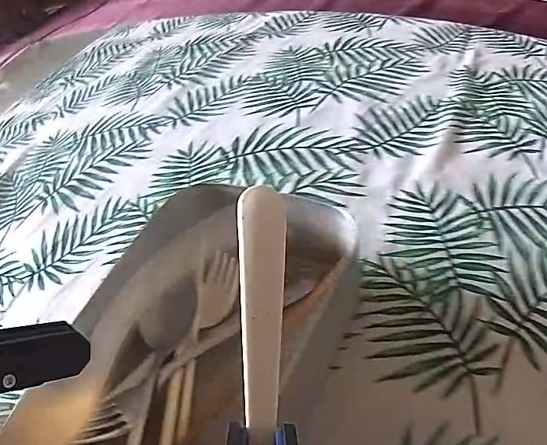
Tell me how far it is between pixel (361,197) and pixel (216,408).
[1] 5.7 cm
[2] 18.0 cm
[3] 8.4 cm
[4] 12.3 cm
[2]

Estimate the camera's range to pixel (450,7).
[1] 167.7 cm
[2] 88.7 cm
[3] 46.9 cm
[2]

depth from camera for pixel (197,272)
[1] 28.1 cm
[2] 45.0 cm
[1]

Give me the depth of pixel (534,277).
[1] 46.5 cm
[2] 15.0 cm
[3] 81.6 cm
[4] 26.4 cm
[4]

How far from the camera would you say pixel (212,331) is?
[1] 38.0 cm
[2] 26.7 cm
[2]

